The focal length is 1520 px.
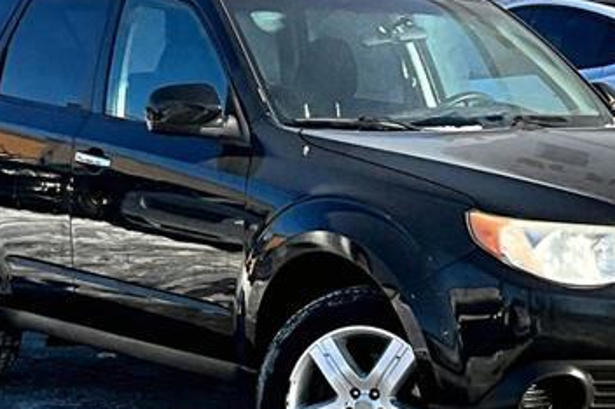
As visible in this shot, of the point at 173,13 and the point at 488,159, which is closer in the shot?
the point at 488,159

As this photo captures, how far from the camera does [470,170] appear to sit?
4551 millimetres

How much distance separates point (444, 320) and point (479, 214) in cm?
32

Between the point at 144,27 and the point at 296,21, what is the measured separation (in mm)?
641

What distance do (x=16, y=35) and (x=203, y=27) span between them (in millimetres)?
1380

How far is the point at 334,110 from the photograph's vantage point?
17.1 feet

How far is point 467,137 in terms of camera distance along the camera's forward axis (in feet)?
16.5

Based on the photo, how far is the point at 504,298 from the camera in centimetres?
420

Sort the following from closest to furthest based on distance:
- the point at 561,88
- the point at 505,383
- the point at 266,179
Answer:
the point at 505,383 < the point at 266,179 < the point at 561,88

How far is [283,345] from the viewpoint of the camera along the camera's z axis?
15.5 ft

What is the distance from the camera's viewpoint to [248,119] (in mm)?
5126

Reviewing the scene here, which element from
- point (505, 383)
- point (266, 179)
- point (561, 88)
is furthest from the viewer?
point (561, 88)

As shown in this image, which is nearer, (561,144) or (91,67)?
(561,144)

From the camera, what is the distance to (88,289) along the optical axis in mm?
5789

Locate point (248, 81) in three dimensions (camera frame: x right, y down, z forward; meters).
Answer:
(-0.20, -0.42, 5.22)

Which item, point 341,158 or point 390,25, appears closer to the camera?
point 341,158

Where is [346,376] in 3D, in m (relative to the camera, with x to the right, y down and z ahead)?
(0.12, 0.52, 4.62)

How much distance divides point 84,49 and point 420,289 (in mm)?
2251

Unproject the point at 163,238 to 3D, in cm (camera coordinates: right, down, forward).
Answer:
(-50, 12, 536)

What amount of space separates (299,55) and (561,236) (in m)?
1.50

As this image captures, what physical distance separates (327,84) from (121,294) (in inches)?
43.4

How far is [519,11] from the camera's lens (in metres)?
10.2

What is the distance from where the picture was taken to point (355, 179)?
15.3 ft
